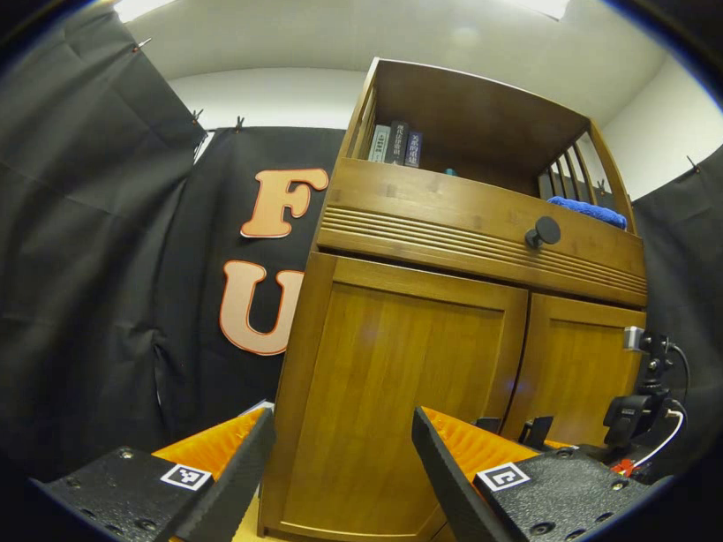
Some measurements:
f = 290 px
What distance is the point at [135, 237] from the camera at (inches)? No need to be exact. 28 inches
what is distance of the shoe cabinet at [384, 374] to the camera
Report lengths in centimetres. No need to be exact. 29 centimetres
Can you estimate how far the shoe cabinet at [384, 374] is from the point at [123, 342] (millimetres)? 815 millimetres
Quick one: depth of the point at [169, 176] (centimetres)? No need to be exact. 83 centimetres
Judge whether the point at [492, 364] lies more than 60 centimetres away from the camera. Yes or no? no
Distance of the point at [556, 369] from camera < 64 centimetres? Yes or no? yes
